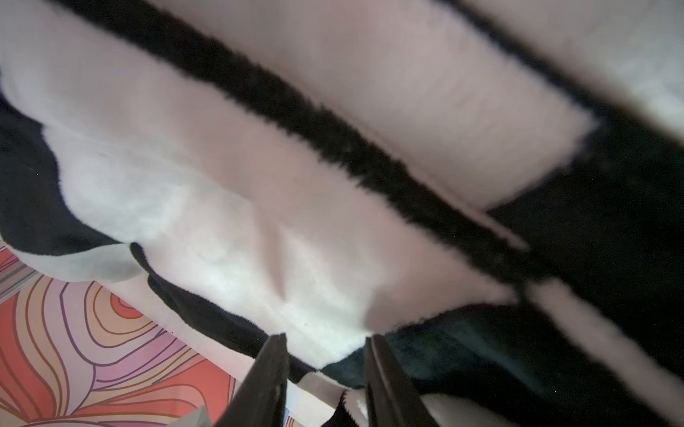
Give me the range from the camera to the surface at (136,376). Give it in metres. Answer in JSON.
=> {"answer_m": 0.533}
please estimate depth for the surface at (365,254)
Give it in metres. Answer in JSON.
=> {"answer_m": 0.076}
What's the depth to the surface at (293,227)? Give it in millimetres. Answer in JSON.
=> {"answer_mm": 83}
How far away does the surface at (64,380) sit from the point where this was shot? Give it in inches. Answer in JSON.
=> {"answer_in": 19.1}
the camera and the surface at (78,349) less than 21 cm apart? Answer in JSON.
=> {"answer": false}
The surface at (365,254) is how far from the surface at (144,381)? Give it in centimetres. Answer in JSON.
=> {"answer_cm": 71.9}
